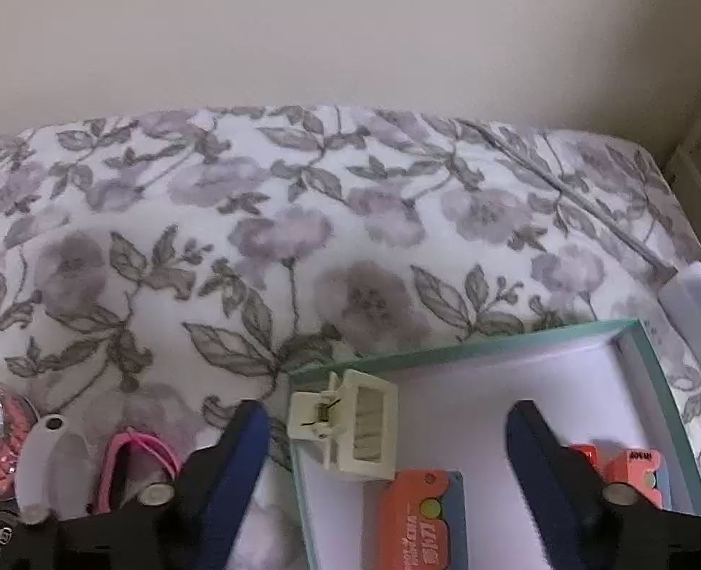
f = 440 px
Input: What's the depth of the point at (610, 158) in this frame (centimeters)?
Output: 39.5cm
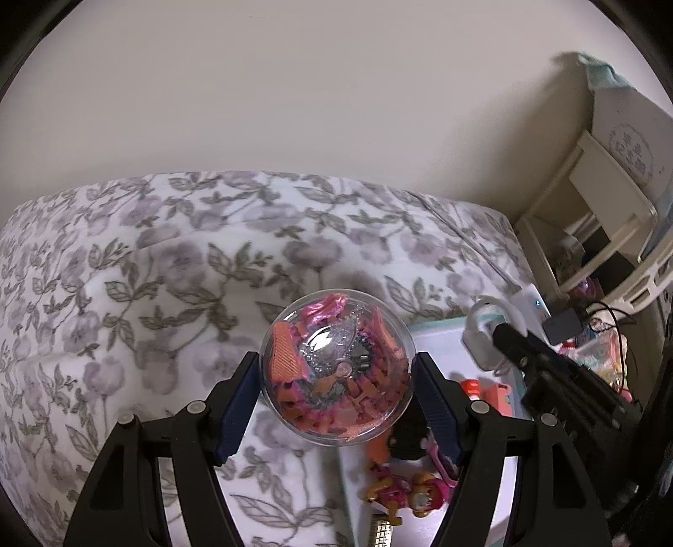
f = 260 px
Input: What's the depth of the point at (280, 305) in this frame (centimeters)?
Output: 26.4cm
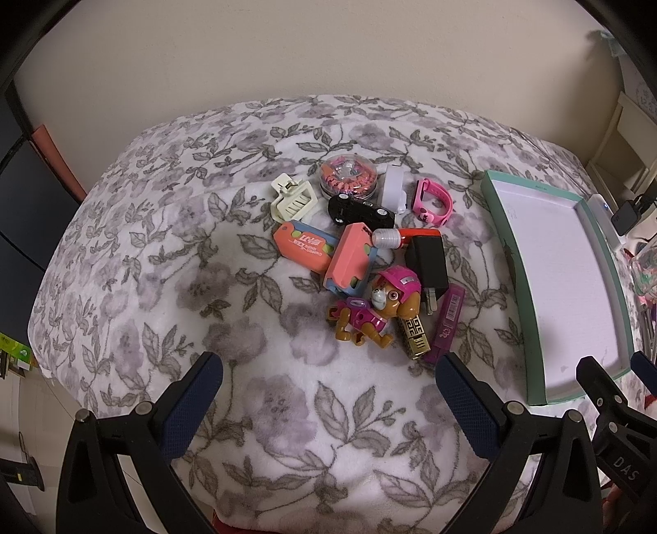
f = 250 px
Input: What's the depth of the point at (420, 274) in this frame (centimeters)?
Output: 20.2cm
